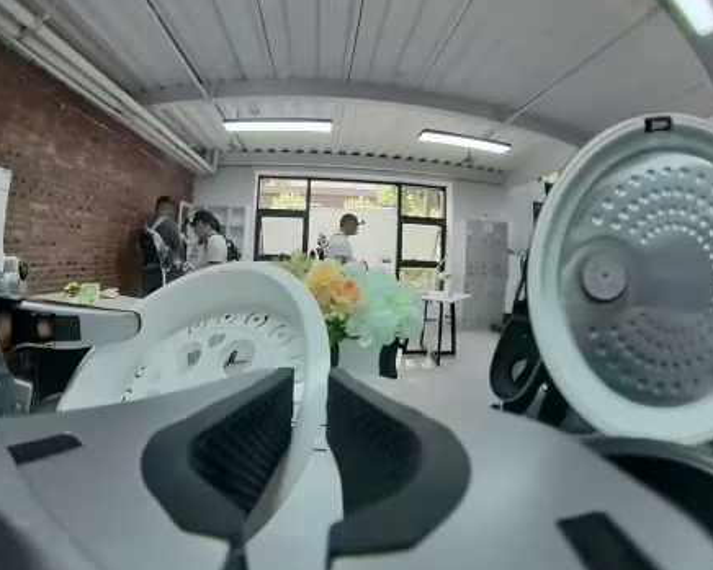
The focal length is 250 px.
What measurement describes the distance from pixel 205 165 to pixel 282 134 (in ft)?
4.275

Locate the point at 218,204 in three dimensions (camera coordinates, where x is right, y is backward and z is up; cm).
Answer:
(-223.8, -346.0, 128.4)

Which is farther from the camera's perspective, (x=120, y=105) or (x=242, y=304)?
(x=120, y=105)

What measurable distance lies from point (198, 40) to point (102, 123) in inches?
53.65

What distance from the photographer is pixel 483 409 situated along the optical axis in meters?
1.792

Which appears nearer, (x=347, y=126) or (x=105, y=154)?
(x=105, y=154)

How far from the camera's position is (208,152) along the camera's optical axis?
318.9cm

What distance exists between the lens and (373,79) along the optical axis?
6.216ft

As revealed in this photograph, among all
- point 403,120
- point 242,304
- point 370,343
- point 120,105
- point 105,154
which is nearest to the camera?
point 242,304

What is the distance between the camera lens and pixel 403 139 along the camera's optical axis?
320.2 centimetres

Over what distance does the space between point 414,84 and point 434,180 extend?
233.3 cm

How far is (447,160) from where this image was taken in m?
3.887

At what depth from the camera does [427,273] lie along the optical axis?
4479mm

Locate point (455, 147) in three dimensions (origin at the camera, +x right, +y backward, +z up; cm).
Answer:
(157.7, -335.9, 202.3)

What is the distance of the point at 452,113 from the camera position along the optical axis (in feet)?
7.027

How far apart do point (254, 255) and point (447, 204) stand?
3.503m

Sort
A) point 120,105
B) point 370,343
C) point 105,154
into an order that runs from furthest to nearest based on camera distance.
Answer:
point 105,154, point 120,105, point 370,343

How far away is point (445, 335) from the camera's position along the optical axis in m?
3.284

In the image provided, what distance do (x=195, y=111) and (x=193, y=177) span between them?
1.525 m

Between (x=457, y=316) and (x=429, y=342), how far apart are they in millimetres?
975

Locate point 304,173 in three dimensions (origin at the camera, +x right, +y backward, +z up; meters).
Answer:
(-0.837, -3.826, 1.882)

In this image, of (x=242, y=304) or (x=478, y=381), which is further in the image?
(x=478, y=381)

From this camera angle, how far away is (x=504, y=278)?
155.82 inches
